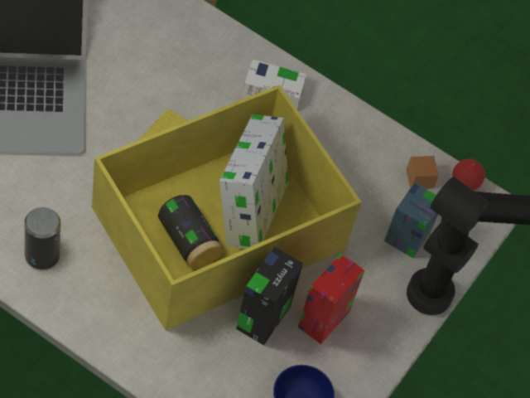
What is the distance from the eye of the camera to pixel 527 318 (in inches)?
150.53

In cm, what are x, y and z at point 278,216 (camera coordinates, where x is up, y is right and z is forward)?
(-3.5, 2.7, 292.9)

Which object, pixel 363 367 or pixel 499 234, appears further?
pixel 499 234

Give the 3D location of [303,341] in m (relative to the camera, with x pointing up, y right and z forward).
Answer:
(-0.265, 0.072, 2.789)

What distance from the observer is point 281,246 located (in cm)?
273.8

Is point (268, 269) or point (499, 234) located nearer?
point (268, 269)

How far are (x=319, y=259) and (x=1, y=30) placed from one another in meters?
0.793

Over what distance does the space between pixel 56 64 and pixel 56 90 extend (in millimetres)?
68

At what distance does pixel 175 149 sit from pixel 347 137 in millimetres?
393

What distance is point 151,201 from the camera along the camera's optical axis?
2.911 metres

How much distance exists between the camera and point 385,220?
9.712 feet

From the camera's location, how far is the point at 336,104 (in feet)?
10.178

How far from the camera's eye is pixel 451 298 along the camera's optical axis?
2841mm

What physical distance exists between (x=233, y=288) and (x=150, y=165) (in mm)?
295

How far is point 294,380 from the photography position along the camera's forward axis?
272.7 cm

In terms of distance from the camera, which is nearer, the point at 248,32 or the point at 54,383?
the point at 248,32

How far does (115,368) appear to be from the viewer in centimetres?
270.9

